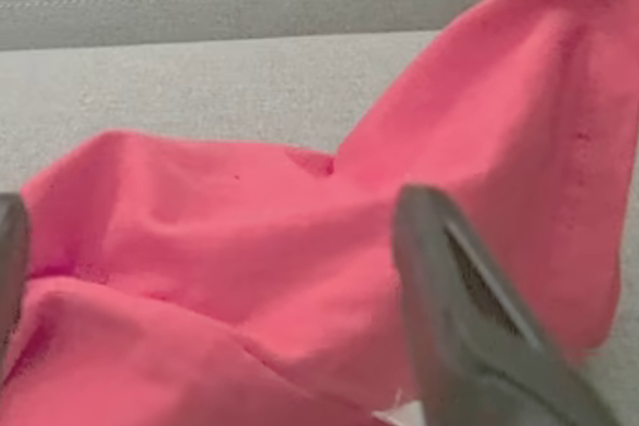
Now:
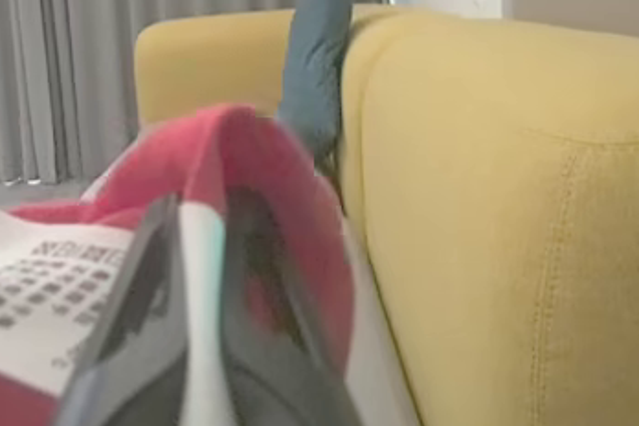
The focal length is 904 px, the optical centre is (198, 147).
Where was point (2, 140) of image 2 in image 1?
out of view
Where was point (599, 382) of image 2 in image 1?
out of view
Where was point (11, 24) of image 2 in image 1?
out of view
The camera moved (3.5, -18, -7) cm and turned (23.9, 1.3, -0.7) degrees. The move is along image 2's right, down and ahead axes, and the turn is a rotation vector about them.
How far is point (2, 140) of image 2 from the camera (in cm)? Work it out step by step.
Match in image 1: out of view, so can't triangulate
Depth ≈ 402.0 cm
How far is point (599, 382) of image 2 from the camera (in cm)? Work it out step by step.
Match in image 1: out of view, so can't triangulate
Depth ≈ 56.0 cm
